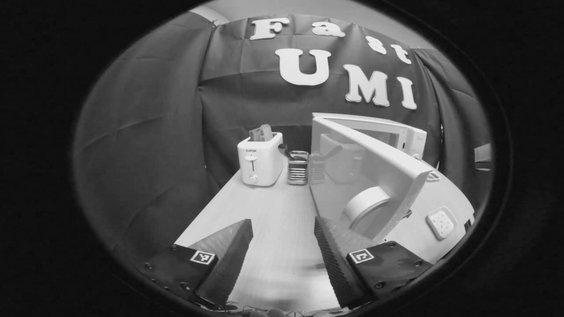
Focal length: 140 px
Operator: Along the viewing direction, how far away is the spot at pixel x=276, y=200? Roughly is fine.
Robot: ~43 centimetres.
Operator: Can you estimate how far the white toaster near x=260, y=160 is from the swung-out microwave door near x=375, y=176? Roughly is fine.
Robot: ~38 centimetres.
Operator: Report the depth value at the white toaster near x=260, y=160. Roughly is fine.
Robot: ~46 centimetres.
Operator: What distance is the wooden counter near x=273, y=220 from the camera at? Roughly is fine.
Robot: ~34 centimetres.
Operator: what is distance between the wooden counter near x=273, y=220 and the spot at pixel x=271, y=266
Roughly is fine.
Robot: ~15 centimetres.
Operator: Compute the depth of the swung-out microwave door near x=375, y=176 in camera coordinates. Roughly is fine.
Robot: ~12 centimetres.
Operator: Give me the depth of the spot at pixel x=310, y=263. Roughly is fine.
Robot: ~21 centimetres.
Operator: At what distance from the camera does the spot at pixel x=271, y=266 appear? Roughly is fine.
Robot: ~20 centimetres.
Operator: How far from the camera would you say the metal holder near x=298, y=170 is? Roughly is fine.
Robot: ~51 centimetres.
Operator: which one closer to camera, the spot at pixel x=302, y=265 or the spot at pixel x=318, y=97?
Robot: The spot at pixel x=302, y=265.
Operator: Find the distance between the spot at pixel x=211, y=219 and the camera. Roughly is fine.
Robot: ~33 centimetres.
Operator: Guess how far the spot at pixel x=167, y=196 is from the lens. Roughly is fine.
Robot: ~48 centimetres.
